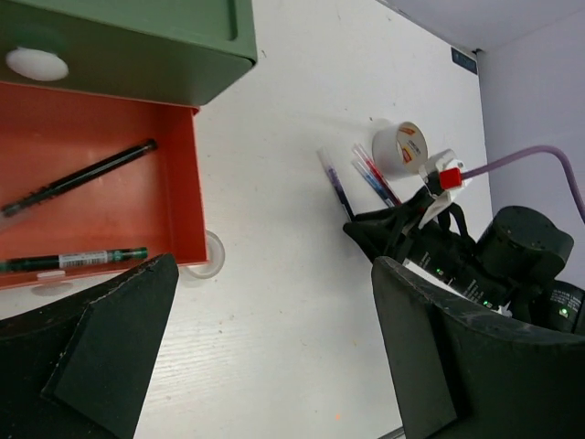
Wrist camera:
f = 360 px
Q: Align with the green-tipped pen at 73,261: left or right?
A: Easy: left.
Q: With respect to the gripper, is the black pen at 78,178 located on the left or on the right?
A: Left, as far as I can tell.
Q: Find the left/right offset of the green drawer at 137,55 relative to the tips of the gripper.
A: Estimate: 6 cm to the left.
